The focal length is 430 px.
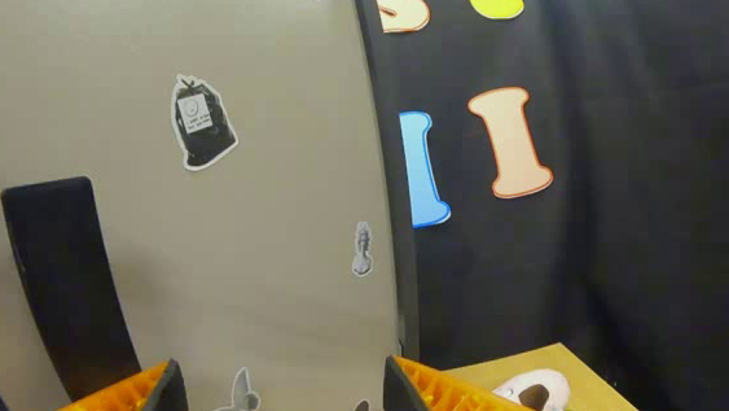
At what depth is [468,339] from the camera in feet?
3.16

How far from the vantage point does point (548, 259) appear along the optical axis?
985 millimetres

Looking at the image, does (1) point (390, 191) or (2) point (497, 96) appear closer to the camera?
(1) point (390, 191)

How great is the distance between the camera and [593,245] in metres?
0.99

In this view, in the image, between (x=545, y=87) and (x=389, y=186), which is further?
(x=545, y=87)

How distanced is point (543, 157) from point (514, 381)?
63.0 centimetres

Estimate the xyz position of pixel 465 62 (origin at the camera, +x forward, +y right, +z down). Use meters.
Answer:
(1.022, 0.283, -0.416)

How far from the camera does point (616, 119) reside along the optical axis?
0.94m

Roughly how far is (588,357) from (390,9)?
122.6cm

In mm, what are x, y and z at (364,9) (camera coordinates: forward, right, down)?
(392, 9, -230)

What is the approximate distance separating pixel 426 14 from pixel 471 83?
25.9 cm

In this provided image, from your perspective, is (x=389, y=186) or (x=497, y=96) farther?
(x=497, y=96)

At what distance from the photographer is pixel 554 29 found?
3.442 feet

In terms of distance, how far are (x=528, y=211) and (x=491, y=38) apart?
53.7cm

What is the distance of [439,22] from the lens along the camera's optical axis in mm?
1034

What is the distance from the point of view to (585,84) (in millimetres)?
1017

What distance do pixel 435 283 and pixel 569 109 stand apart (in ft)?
2.09

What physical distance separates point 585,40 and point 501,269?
75.9 centimetres

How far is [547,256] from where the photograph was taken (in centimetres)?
98.5

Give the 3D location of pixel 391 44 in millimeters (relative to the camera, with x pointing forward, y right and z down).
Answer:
(1018, 87, -473)

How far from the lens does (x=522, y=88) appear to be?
102.0 cm
